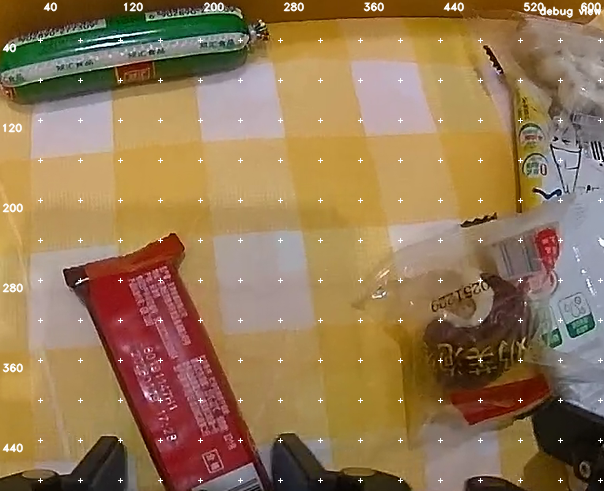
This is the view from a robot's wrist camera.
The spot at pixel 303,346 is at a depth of 6.9 inches.
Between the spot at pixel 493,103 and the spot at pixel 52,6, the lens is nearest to the spot at pixel 52,6.
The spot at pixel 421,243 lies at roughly 7.4 inches from the camera.
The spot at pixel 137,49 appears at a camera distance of 7.1 inches.
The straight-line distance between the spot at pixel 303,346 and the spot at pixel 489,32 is 5.7 inches.
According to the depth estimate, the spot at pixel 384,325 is 7.2 inches from the camera.
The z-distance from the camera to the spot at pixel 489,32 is 8.6 inches.
